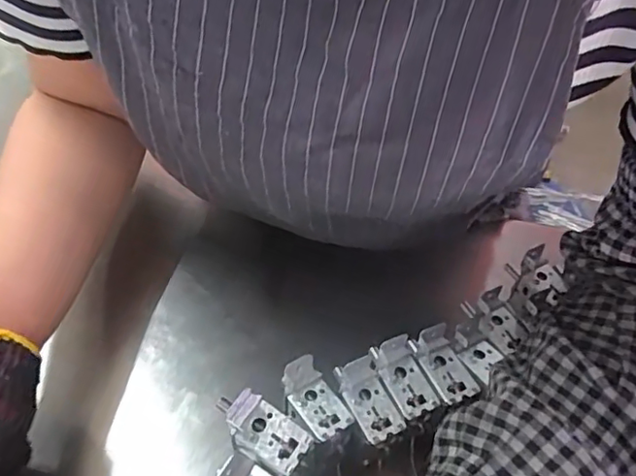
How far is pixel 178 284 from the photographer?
0.409m

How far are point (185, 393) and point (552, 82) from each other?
0.271m

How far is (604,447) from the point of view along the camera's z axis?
0.837 feet

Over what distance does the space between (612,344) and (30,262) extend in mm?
308

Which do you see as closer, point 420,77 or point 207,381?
point 420,77

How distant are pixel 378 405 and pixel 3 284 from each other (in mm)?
208

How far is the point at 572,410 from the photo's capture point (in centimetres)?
26.2

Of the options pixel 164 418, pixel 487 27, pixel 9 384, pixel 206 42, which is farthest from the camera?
pixel 164 418

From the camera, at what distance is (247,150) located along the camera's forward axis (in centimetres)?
28.6

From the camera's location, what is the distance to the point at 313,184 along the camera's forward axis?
29.6 cm

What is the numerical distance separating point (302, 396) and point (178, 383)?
9.9 cm

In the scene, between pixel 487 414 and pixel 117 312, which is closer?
pixel 487 414

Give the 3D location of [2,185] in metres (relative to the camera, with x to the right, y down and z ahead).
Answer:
(-0.189, -0.032, 0.348)

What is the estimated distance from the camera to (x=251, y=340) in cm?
38.9

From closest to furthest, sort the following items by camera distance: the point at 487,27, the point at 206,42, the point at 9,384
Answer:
the point at 487,27 < the point at 206,42 < the point at 9,384

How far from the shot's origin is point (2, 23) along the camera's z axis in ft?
1.094

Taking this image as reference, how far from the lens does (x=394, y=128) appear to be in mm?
261

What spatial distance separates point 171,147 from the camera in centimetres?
31.4

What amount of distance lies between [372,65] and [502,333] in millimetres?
185

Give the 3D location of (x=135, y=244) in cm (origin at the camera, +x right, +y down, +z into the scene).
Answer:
(-13.6, 0.5, 43.2)

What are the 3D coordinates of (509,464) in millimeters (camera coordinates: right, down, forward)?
(84, 100, 251)

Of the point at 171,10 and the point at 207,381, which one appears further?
the point at 207,381

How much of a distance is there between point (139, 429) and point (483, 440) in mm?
201
